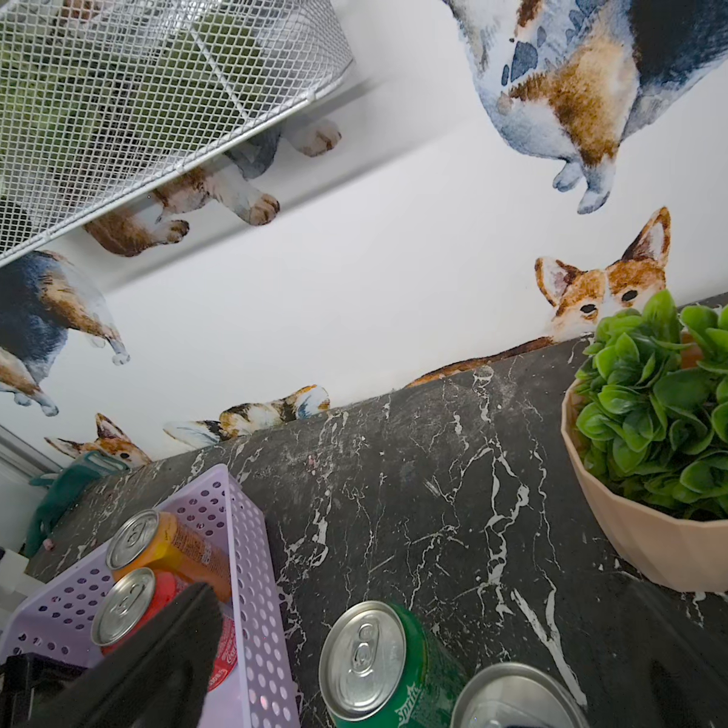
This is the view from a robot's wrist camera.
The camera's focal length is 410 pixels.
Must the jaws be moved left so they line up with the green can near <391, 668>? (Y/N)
Y
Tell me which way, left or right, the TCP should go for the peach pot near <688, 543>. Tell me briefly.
Right, judging by the image.
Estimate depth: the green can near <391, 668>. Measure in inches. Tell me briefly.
Its depth is about 8.8 in.
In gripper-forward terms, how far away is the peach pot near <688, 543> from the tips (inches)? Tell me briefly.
About 3.6 in.
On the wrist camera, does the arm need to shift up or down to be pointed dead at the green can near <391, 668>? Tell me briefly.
Direction: down.
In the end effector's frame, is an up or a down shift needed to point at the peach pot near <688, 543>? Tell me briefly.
You'd move down.
